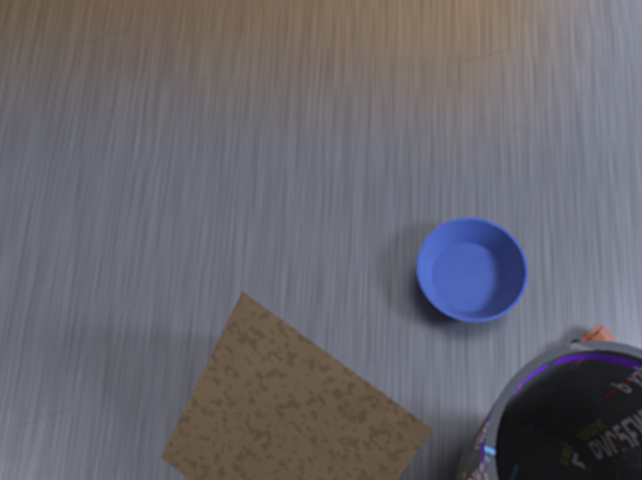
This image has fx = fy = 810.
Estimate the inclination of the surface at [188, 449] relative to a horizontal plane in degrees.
47

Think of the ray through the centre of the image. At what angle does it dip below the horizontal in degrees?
68

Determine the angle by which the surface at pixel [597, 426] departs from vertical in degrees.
5

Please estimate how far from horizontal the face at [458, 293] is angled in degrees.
0

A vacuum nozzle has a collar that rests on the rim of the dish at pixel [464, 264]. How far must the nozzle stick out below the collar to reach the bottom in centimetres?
1.3

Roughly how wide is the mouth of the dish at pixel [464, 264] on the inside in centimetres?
5.5

